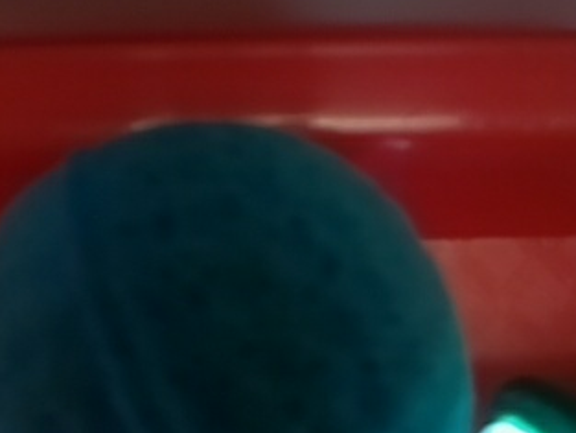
So how far away from us is the spot at pixel (x=501, y=345) in this picture?
1) 7.5 cm 2) 5.0 cm
1)
In this picture, how far from the camera is the spot at pixel (x=13, y=131)?
1) 6.7 cm 2) 3.2 cm
1)
Please determine how far apart the spot at pixel (x=13, y=131) and the spot at pixel (x=65, y=111) are.
0.6 cm
Give me the direct distance from the spot at pixel (x=466, y=233) to the spot at pixel (x=30, y=133).
1) 3.3 cm 2) 5.3 cm
2)
